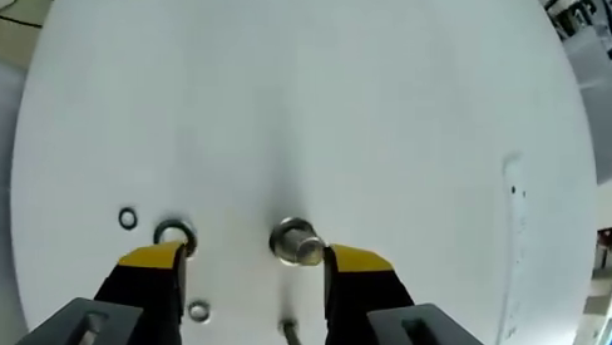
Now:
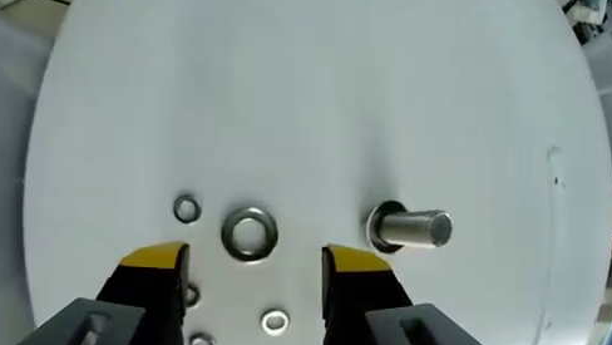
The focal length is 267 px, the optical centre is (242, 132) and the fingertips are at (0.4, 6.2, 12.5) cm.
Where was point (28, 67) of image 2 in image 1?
[6, 96]
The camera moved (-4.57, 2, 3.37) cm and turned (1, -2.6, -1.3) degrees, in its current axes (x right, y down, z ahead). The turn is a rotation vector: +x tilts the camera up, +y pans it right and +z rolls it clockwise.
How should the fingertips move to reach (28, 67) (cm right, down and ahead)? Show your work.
Match in image 1: (6, 96)
Lens distortion: too large to triangulate
Depth ≈ 20.0 cm
Right of the camera ≈ -21.8 cm
Down from the camera ≈ -6.7 cm
From the fingertips = (right, down, depth) − fingertips = (-21.8, -6.7, 20.0) − (0.4, 6.2, 12.5) = (-22.2, -12.9, 7.5) cm
Between the fingers? no
